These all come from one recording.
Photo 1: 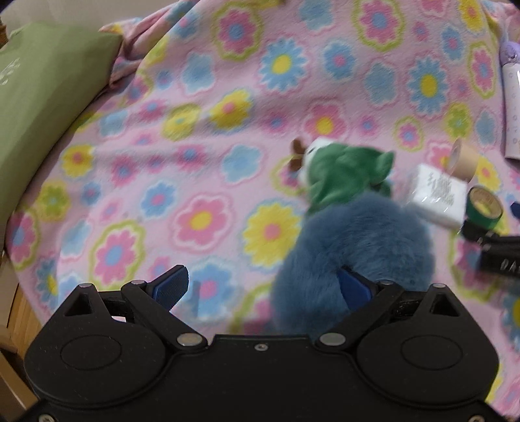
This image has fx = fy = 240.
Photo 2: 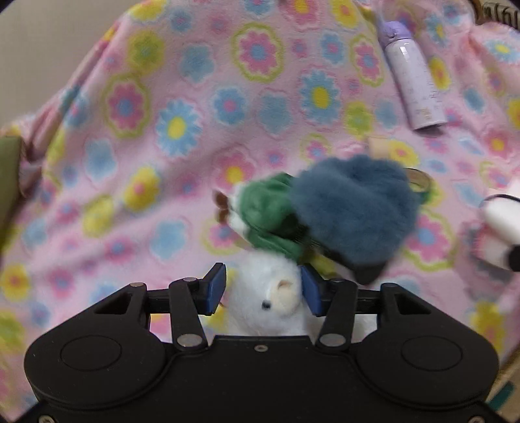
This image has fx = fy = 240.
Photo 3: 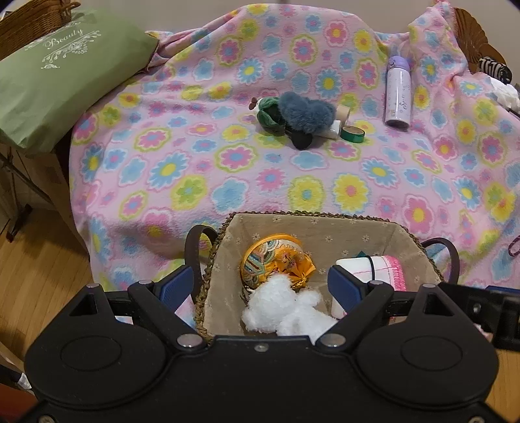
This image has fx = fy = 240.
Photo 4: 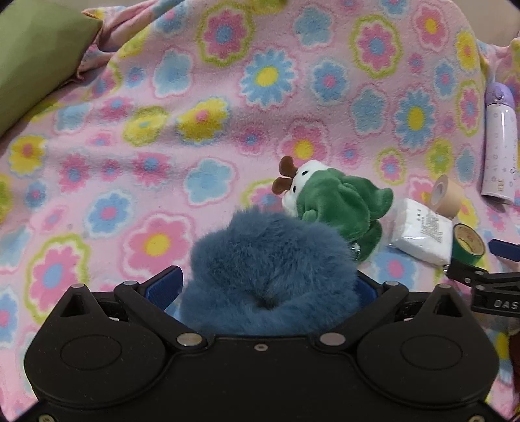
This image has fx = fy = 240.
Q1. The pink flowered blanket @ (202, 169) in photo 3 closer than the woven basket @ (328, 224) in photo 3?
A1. no

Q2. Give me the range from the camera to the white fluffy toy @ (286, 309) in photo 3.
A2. 229 millimeters.

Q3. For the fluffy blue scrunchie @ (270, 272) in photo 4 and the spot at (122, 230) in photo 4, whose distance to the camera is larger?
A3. The more distant is the spot at (122, 230) in photo 4.

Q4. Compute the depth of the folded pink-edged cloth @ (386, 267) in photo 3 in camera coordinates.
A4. Looks like 242 millimeters.

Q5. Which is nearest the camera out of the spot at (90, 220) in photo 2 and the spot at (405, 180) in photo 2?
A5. The spot at (405, 180) in photo 2 is closest.

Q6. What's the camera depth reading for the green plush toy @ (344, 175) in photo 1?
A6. Estimated at 171 millimeters.

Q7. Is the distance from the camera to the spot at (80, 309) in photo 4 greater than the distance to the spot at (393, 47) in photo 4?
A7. no

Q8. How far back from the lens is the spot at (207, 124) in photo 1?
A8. About 279 millimeters.

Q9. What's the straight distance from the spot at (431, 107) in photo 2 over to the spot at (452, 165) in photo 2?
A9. Straight line: 94 millimeters.

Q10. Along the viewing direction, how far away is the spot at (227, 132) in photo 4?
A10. 248 millimeters or so.

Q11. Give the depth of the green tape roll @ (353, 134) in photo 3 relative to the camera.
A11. It's roughly 421 millimeters from the lens.

